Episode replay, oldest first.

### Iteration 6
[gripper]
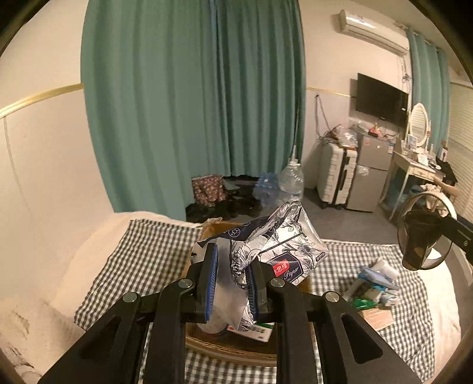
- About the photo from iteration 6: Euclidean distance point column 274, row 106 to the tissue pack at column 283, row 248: 1.9 metres.
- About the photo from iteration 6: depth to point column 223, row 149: 2.0 metres.

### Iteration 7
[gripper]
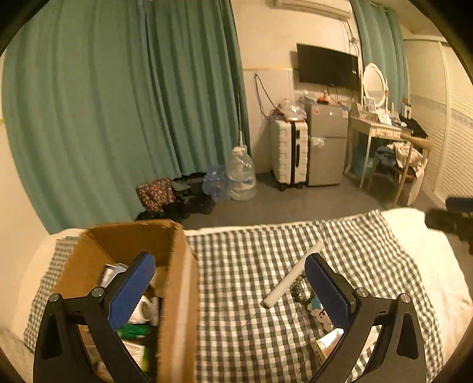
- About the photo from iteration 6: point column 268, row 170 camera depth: 2.1 metres.
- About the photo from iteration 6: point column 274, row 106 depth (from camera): 1.7 metres.
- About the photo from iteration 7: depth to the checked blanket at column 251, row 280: 0.3 metres.
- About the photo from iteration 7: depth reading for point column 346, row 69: 1.2 metres.
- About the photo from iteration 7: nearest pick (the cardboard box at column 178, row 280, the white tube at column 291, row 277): The cardboard box.
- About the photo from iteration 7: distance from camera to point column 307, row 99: 1.3 metres.
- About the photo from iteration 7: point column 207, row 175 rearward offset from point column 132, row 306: 1.6 metres.
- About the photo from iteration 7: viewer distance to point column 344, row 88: 1.3 metres.
